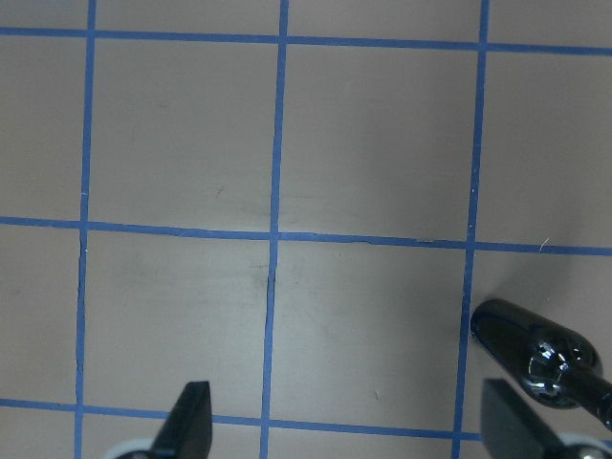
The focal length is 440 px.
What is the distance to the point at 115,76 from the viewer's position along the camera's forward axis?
1.801 feet

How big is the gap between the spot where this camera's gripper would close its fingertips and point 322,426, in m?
0.440

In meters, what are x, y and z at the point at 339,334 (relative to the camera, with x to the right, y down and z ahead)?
(0.037, 0.131, 0.551)

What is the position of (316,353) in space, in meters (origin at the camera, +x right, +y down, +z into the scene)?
(0.007, 0.156, 0.553)

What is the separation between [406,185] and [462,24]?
0.667ft

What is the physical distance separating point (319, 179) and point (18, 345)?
44.3cm

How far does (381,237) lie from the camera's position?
544 mm

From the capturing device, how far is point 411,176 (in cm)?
53.9

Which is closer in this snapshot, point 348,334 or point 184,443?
point 184,443

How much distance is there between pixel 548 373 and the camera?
375 millimetres

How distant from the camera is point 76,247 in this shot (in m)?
0.560

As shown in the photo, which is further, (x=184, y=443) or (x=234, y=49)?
(x=234, y=49)

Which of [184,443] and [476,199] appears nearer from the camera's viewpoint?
[184,443]

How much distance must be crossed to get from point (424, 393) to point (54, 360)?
473 mm

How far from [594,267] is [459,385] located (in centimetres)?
21.8

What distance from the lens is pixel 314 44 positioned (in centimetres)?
53.7

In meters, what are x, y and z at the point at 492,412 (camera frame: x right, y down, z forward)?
(0.057, 0.057, 0.137)

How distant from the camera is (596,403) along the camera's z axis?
32.6 cm

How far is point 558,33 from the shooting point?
20.66 inches

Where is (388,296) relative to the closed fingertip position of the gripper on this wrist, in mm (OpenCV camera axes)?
(85, 26, 386)

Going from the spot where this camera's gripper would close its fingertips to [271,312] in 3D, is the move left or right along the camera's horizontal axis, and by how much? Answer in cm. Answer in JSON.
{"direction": "left", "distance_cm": 6.1}

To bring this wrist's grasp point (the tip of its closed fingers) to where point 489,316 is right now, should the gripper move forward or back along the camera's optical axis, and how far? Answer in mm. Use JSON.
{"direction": "forward", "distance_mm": 340}

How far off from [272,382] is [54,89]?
0.458m

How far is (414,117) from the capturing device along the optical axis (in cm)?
53.6

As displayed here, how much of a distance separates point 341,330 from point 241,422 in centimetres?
17.4
